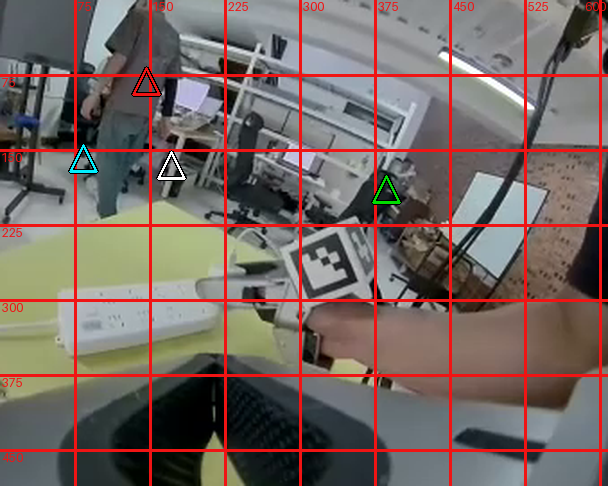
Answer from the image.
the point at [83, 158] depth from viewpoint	2.29m
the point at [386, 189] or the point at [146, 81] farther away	the point at [386, 189]
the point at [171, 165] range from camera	2.32m
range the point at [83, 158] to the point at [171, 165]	1.21m
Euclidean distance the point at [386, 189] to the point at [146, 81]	2.06m
